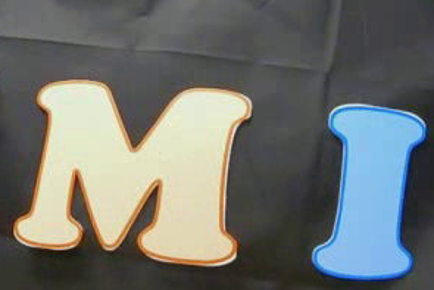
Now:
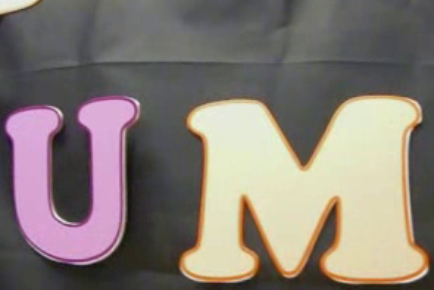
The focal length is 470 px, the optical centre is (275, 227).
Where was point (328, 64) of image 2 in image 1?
[176, 54]
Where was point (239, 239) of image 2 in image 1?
[67, 210]
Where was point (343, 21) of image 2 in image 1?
[200, 15]
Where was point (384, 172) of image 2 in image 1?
[206, 162]
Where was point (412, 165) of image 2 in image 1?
[234, 157]
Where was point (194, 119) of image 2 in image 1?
[44, 96]
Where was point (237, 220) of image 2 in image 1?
[68, 192]
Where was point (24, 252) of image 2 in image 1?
out of view
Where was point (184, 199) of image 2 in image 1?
[26, 169]
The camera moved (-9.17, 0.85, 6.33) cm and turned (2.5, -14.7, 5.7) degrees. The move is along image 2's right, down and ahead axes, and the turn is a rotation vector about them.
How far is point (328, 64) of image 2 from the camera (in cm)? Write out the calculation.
In image 1: (176, 54)
Lens distortion: too large to triangulate
Estimated depth ≈ 71.6 cm
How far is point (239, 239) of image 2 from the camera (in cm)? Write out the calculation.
In image 1: (67, 210)
Lens distortion: too large to triangulate
Estimated depth ≈ 71.4 cm
